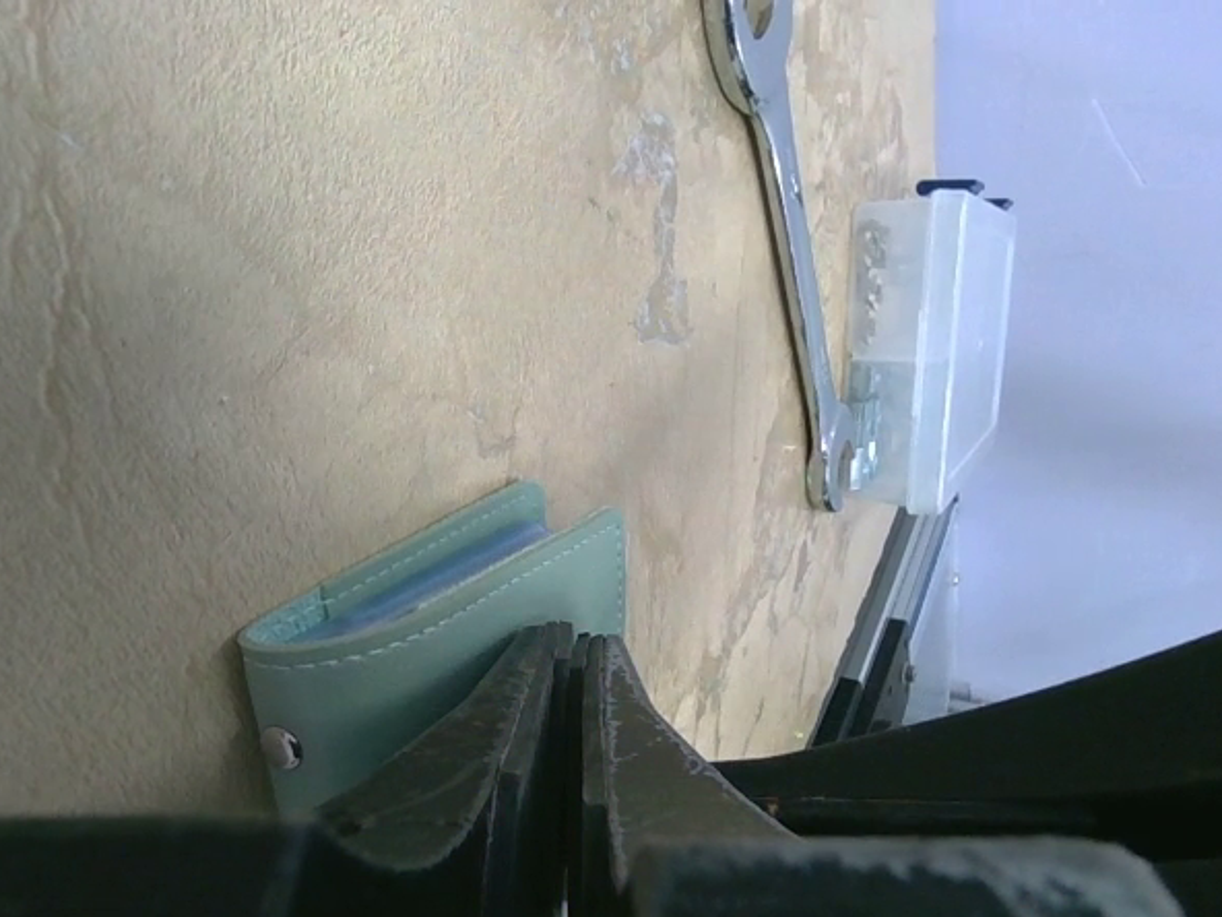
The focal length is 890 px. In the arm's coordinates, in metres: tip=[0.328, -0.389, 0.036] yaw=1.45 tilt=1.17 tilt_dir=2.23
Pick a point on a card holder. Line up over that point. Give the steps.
Card holder: pixel (370, 651)
Spot straight below the gripper: (572, 646)
Offset right in the picture ~ -0.034 m
Offset up in the picture ~ 0.006 m
Picture right, in the arm's axes = (cos(yaw), sin(yaw)) = (cos(1.45), sin(1.45)) = (0.121, 0.993)
Picture up, in the arm's axes = (-sin(yaw), cos(yaw)) = (-0.993, 0.121)
Move = offset right * picture right + offset up * picture up = -0.034 * (0.121, 0.993) + 0.006 * (-0.993, 0.121) = (-0.010, -0.033) m
Goal = tip + move = (0.328, -0.389) + (-0.010, -0.033) = (0.318, -0.422) m
Distance to move = sqrt((-0.010)**2 + (-0.033)**2) = 0.034 m
Lined up to begin with (within 0.02 m)? 0.034 >= 0.02, so no
